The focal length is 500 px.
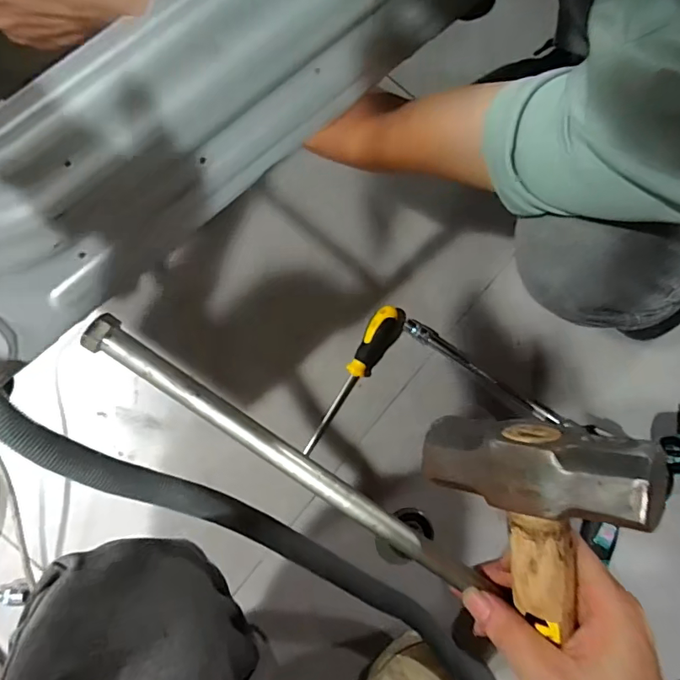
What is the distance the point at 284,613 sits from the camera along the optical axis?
0.647 m

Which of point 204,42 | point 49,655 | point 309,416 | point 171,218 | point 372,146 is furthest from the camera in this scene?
point 309,416

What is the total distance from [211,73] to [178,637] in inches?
13.07

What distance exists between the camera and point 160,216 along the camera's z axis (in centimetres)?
38.0

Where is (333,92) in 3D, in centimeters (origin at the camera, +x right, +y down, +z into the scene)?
(-0.5, -20.0, 40.0)

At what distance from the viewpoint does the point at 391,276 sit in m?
0.688

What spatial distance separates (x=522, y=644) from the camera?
0.806 feet

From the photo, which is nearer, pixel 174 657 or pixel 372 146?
pixel 174 657

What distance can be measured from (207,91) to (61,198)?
4.42 inches

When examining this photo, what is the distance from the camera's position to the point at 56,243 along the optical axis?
0.328 meters

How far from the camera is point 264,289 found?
2.260 feet

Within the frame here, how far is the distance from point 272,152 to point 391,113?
0.113 metres

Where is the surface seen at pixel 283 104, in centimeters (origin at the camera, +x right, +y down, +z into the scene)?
(-4.3, -18.1, 38.2)

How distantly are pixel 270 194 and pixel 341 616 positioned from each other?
1.851ft

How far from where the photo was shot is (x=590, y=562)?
249mm

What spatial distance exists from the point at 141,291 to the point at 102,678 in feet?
1.655

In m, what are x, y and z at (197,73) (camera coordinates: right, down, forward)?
(-0.088, -0.165, 0.312)

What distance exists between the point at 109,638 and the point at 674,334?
0.756 metres

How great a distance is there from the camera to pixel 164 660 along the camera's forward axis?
27.3cm

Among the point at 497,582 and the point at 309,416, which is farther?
the point at 309,416

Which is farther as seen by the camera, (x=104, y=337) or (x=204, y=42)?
(x=204, y=42)

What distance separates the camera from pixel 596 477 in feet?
0.698

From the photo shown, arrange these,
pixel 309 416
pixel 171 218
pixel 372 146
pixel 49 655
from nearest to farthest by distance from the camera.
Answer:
pixel 49 655, pixel 171 218, pixel 372 146, pixel 309 416
